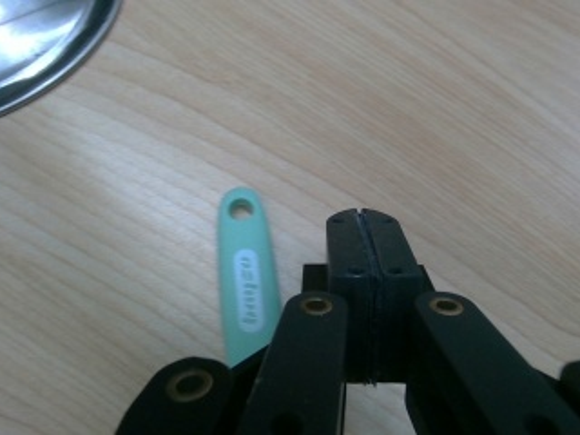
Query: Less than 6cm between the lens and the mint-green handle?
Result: no
